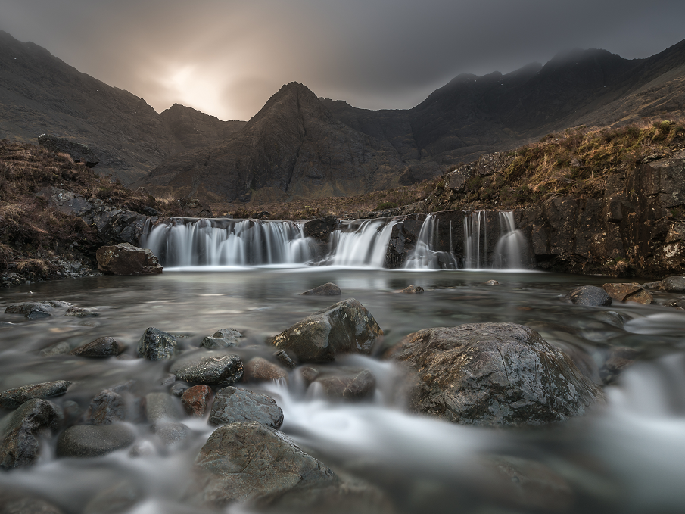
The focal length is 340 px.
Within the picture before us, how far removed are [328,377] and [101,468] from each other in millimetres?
1922

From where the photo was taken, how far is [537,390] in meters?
2.86

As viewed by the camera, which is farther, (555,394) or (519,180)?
(519,180)

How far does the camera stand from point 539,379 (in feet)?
9.53

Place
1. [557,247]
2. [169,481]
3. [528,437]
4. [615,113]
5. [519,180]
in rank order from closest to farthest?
[169,481] → [528,437] → [557,247] → [519,180] → [615,113]

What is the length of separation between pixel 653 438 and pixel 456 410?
57.9 inches

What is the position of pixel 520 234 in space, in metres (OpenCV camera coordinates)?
(6.02, -0.81, 12.42)

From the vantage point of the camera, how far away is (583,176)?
12058 mm

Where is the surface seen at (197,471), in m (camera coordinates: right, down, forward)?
(-0.90, 1.31, 2.04)

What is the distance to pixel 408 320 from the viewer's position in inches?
214

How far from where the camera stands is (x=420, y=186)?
97.6 feet

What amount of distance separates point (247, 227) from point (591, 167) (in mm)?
14631

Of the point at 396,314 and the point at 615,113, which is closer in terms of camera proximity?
the point at 396,314

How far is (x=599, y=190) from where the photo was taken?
34.0 ft

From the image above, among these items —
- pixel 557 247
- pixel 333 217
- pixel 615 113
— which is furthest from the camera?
pixel 615 113

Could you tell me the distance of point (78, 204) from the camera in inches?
517

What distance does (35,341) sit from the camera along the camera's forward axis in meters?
4.00

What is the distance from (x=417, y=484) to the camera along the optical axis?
7.39 ft

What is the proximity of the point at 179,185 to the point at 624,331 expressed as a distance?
8385cm

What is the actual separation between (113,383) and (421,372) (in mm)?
2855

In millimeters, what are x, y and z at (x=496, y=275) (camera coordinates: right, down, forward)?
(4798, 577, 11463)

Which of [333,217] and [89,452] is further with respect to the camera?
[333,217]

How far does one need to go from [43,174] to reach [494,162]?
20490mm
